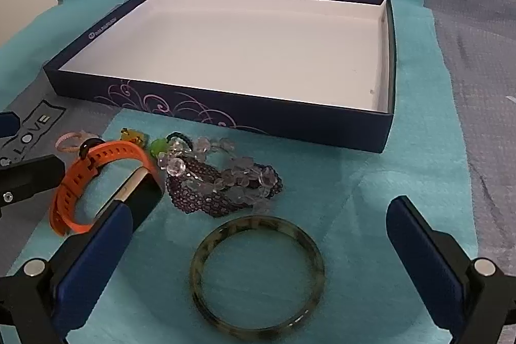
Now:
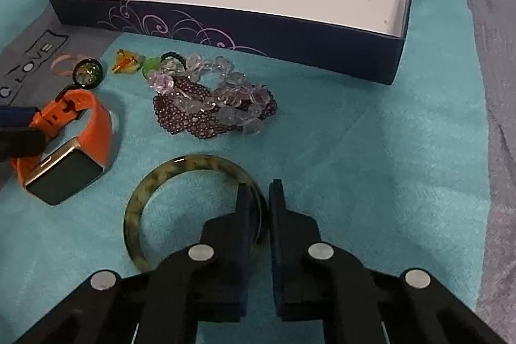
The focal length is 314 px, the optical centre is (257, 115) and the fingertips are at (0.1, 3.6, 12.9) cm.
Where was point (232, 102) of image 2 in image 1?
[241, 182]
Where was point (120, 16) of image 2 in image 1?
[120, 93]
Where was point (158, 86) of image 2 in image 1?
[171, 169]
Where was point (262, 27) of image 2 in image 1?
[262, 109]
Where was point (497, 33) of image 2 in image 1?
[474, 89]
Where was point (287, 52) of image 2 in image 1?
[286, 130]
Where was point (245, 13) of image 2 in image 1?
[246, 97]
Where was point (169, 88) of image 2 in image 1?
[182, 171]
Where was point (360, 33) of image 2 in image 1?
[353, 112]
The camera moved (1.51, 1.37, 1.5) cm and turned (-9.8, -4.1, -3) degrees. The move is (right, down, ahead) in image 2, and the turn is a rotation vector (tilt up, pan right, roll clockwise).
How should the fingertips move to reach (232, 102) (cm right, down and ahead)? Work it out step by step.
Match in image 1: (241, 182)
Lens distortion: small
With the camera's turn undone = (241, 182) rotated by (9.8, 4.1, 3) degrees = (262, 127)
Parallax in x = 262 - 232 = 30 px
Pixels from centre = 262 - 257 = 5 px
Depth = (focal length · move right - pixels from centre · move ahead) / parallax = (314 · 1.51 - 5 · 1.5) / 30 = (474.14 - 7.5) / 30 = 466.64 / 30 = 15.6 cm
Right of the camera = (x - centre x) · depth / focal length = (232 - 257) · 15.6 / 314 = -1.2 cm
Down from the camera = (y - centre y) · depth / focal length = (102 - 115) · 15.6 / 314 = -0.6 cm
From the fingertips = (right, down, depth) - fingertips = (-1.2, -0.6, 15.6) - (0.1, 3.6, 12.9) = (-1.3, -4.2, 2.7) cm
Between the fingers? no
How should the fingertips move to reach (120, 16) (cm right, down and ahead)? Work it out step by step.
Match in image 1: (120, 93)
Lens distortion: too large to triangulate
Estimated depth ≈ 20.9 cm
Right of the camera ≈ -10.1 cm
Down from the camera ≈ -7.4 cm
From the fingertips = (right, down, depth) - fingertips = (-10.1, -7.4, 20.9) - (0.1, 3.6, 12.9) = (-10.2, -11.0, 8.0) cm
Between the fingers? no
